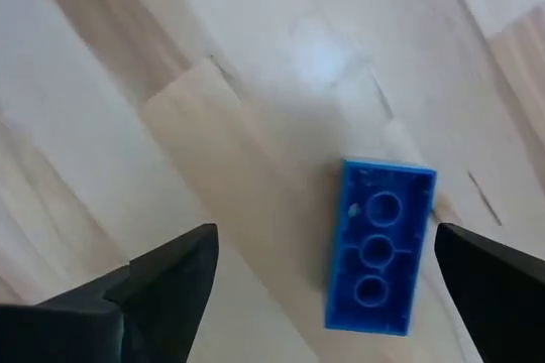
gripper opening for the blue block near (x=387, y=190): 3.1cm
est. length of the blue block near (x=387, y=190): 6.2cm
the blue block near (x=387, y=190) depth (from camera): 11.6cm
